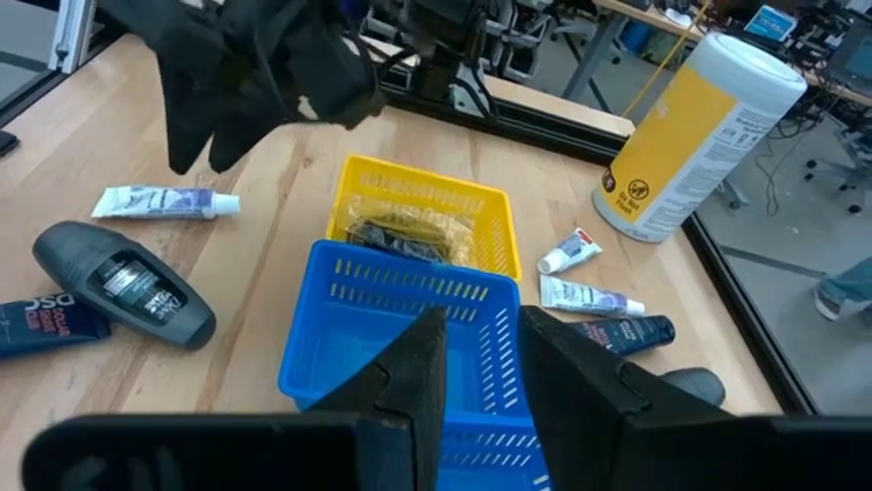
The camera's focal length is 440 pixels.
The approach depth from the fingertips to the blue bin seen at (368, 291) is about 20.4 centimetres.
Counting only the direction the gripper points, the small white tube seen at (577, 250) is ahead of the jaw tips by 33.1 centimetres.
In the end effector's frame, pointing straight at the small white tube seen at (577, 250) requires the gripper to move down.
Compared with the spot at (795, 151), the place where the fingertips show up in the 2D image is lower.
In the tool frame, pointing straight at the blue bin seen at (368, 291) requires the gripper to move down.
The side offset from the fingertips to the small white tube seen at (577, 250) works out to 13.3 centimetres to the right.
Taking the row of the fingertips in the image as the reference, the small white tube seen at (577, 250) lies above it.
